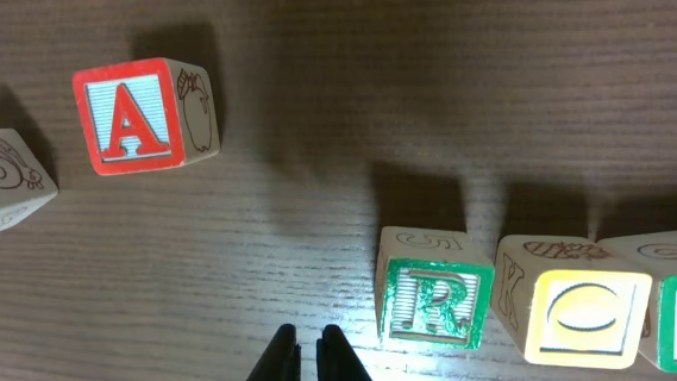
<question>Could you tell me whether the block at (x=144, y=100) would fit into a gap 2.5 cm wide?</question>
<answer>no</answer>
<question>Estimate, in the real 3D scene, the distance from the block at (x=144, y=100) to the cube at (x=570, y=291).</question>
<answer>12.9 cm</answer>
